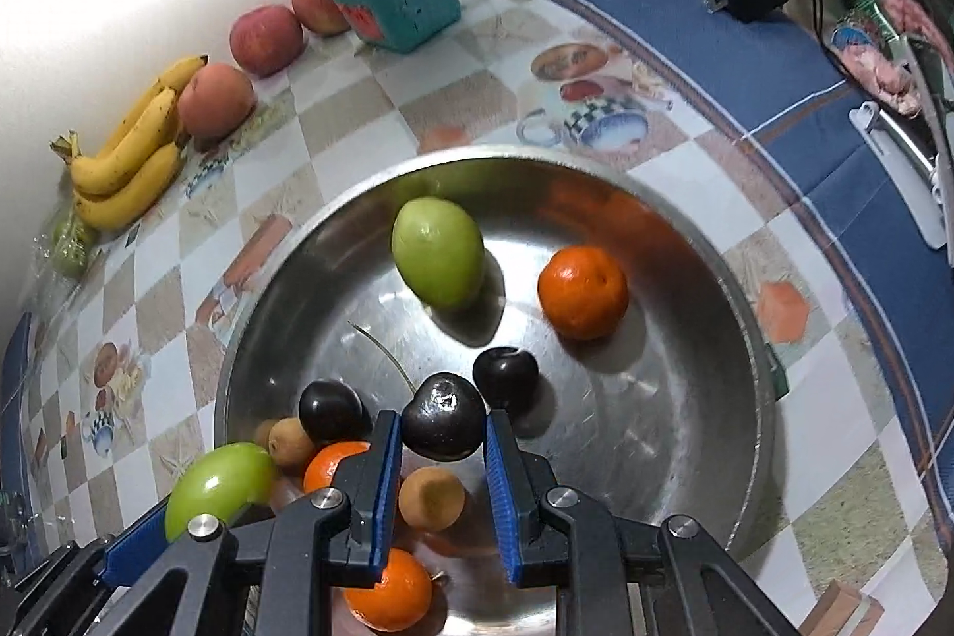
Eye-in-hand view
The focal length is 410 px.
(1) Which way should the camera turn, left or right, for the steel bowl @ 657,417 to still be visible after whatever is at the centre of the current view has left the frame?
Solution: Right
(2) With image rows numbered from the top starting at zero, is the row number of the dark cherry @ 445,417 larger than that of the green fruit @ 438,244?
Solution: Yes
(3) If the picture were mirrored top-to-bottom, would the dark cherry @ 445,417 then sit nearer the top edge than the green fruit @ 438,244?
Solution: Yes
